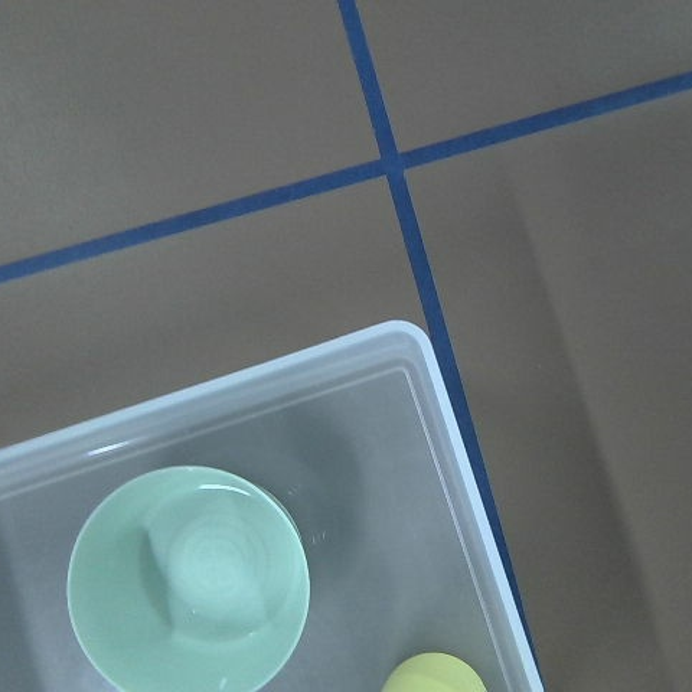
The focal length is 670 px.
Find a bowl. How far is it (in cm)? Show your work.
Position in the image: (188, 578)
Edge pixels: (68, 578), (309, 578)
Apparent size = 309 - 68 = 241 px
True size ≈ 12.3 cm
Depth = focal length · true size / apparent size = 670 · 12.3 / 241 = 34.2 cm
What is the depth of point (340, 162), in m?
0.38
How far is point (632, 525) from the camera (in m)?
0.36
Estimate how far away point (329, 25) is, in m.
0.38
